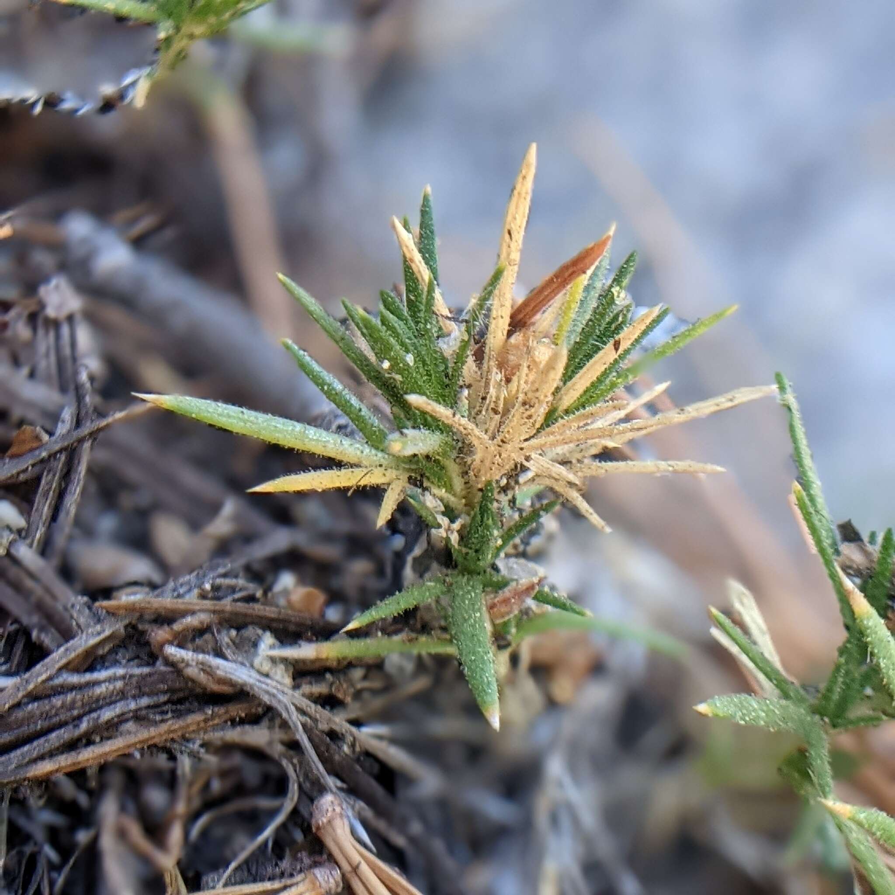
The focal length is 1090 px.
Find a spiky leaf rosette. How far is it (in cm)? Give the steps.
Location: (481, 418)
Endpoints: (303, 655), (611, 230)
Apparent size = √((611 - 303)² + (655 - 230)²) = 525 px
Real size ≈ 2.0 cm
Distance = focal length · real size / apparent size = 1090 · 2.0 / 525 = 4.2 cm
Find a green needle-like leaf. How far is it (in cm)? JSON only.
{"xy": [274, 429], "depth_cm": 3.9}
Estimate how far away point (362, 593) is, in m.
0.06
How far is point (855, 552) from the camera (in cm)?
4.5
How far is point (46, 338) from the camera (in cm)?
5.5
